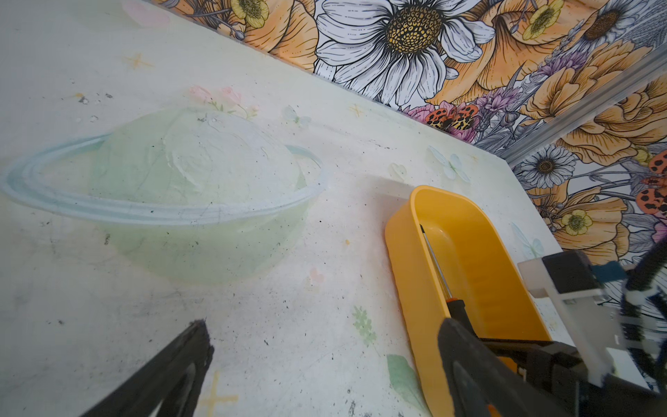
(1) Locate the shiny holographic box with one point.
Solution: shiny holographic box not visible
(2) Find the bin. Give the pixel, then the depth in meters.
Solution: x=407, y=270, 0.250 m
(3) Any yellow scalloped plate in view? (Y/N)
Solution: N
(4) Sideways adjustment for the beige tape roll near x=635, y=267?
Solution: can't see any beige tape roll
